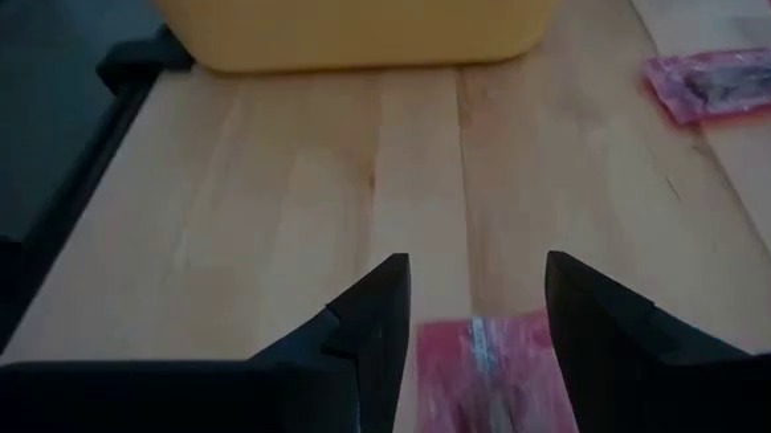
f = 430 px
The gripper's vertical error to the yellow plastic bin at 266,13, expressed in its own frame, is 7 cm up.
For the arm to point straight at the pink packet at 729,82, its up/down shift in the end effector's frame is 3 cm up.
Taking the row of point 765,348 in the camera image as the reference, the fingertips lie above it.
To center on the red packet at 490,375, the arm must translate right.
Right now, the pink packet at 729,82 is 25 cm from the gripper tips.
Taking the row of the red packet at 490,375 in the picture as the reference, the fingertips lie above it.
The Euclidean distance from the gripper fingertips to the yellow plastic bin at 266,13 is 20 cm.
